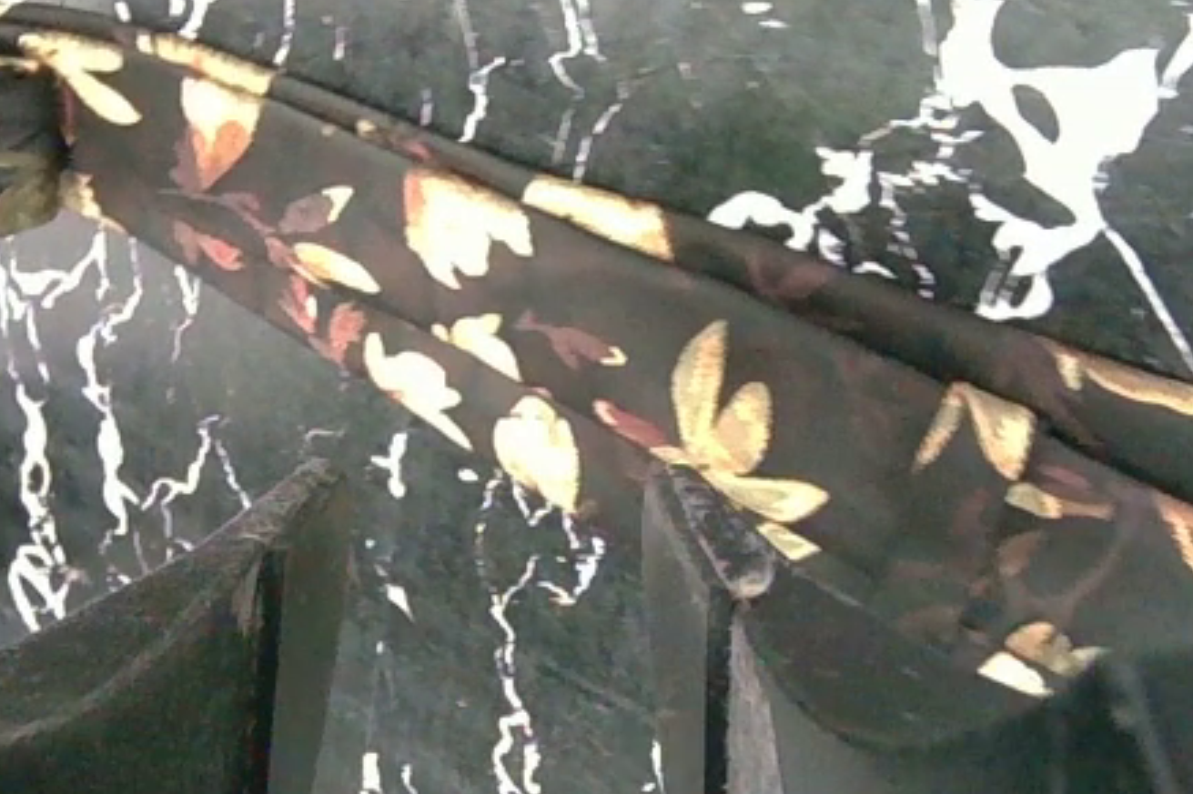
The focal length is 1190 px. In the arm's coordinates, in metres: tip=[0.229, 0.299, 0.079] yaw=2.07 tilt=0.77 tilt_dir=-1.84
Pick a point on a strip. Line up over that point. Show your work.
Strip: at (621, 366)
Where the gripper would land: (685, 362)
Gap right in the image ≈ -0.011 m
Gap up in the image ≈ -0.004 m
Image right, in the arm's axes = (cos(yaw), sin(yaw)) = (cos(2.07), sin(2.07)) = (-0.479, 0.878)
Image up, in the arm's axes = (-sin(yaw), cos(yaw)) = (-0.878, -0.479)
Move = gap right · image right + gap up · image up = -0.011 · (-0.479, 0.878) + (-0.004) · (-0.878, -0.479) = (0.009, -0.008) m
New position = tip + move = (0.229, 0.299) + (0.009, -0.008) = (0.238, 0.291) m
Distance to move = √(0.009² + (-0.008)²) = 0.012 m
Lined up already (within 0.02 m)? 0.012 < 0.02, so yes
